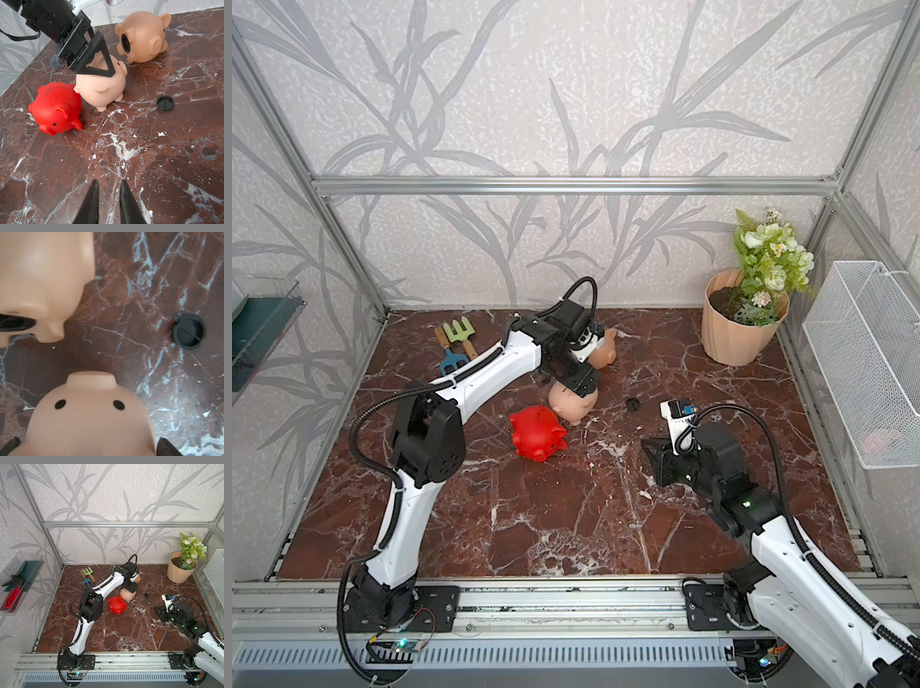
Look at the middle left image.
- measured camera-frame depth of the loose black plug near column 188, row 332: 17 cm
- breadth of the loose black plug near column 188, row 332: 4 cm
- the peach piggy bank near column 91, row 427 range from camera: 9 cm
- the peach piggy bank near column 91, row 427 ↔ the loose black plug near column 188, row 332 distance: 15 cm
